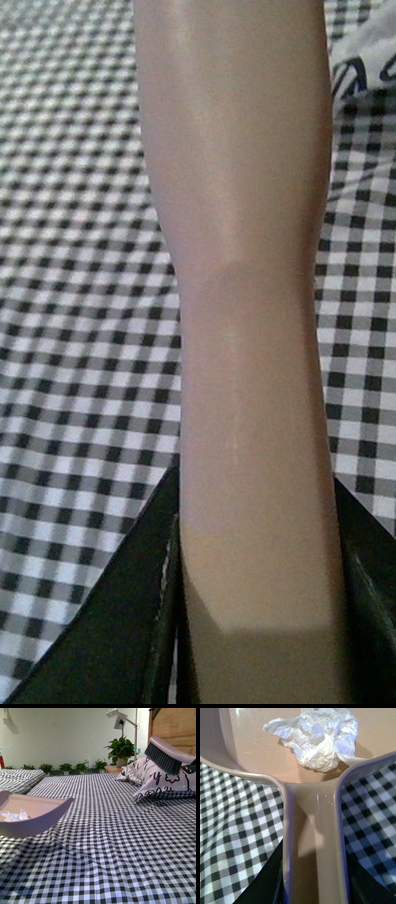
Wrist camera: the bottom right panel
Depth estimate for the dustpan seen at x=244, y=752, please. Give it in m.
0.175 meters.
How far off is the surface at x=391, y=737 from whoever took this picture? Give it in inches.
6.0 inches.
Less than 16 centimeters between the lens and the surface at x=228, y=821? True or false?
False.
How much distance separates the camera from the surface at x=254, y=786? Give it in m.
0.256 meters.
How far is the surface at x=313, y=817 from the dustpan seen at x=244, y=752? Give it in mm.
122 millimeters.
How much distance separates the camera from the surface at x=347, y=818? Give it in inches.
8.1 inches.
